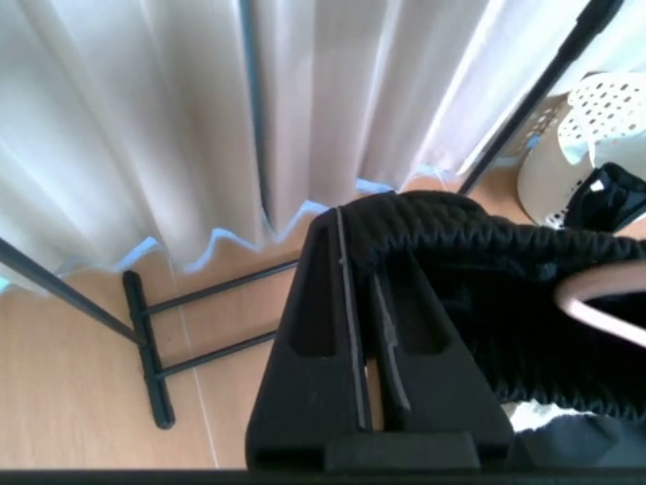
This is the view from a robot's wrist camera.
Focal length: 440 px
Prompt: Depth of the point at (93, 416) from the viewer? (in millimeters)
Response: 1088 mm

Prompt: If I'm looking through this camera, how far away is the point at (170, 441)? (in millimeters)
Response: 1070 mm

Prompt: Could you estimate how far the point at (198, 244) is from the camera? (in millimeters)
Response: 1208 mm

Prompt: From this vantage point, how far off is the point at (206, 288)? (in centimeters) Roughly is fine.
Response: 121 cm

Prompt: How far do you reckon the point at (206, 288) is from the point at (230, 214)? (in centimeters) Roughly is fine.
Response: 22 cm

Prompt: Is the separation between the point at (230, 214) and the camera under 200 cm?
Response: yep

